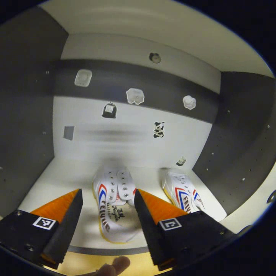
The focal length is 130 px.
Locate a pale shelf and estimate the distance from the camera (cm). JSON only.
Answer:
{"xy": [64, 180], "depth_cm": 22.5}

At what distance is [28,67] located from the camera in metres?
0.10

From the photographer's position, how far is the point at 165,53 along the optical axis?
21.7cm

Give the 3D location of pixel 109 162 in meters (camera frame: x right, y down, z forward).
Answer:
(-0.074, 0.075, 0.317)

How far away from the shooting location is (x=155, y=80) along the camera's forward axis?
243 mm

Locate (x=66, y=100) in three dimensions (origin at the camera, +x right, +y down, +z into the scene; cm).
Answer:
(-15.0, -9.6, 22.1)

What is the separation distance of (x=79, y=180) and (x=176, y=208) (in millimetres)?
228

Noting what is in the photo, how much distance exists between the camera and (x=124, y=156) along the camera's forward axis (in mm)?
316

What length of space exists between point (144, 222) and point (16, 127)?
0.732 ft

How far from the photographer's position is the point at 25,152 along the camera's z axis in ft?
0.49

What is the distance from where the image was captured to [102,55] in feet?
0.64

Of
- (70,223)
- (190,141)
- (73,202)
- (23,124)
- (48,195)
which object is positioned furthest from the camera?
(190,141)

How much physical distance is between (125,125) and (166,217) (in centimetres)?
22.9

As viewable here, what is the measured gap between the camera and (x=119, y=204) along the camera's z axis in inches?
7.33

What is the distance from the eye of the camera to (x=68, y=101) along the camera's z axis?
0.734ft

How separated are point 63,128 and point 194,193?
353 mm

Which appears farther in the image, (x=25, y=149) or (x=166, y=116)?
(x=166, y=116)

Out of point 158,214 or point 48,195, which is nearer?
point 158,214
